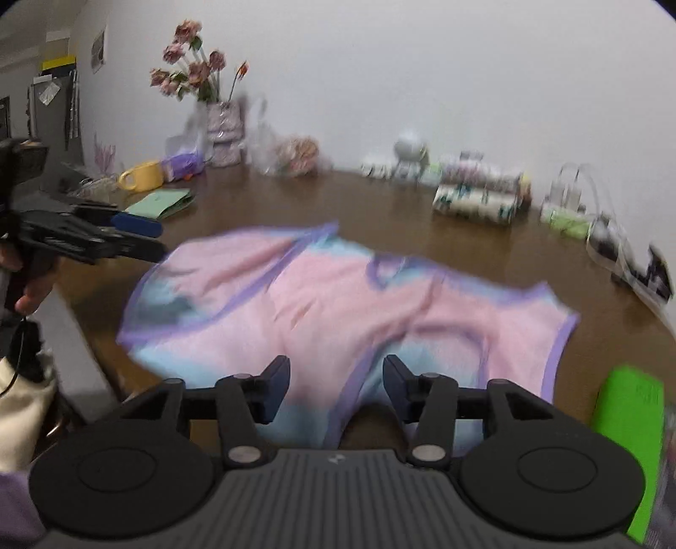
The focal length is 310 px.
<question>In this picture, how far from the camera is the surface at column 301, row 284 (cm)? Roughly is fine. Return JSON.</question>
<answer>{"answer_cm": 32}</answer>
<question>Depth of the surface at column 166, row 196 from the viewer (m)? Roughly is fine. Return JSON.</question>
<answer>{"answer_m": 0.59}</answer>
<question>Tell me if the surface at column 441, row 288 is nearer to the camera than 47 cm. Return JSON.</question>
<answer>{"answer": true}</answer>
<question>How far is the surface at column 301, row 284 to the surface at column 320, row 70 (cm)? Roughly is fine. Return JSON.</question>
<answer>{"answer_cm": 79}</answer>
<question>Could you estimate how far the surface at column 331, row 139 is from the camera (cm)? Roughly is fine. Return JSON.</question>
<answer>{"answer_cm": 88}</answer>
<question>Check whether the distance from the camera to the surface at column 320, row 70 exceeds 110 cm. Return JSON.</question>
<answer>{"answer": false}</answer>
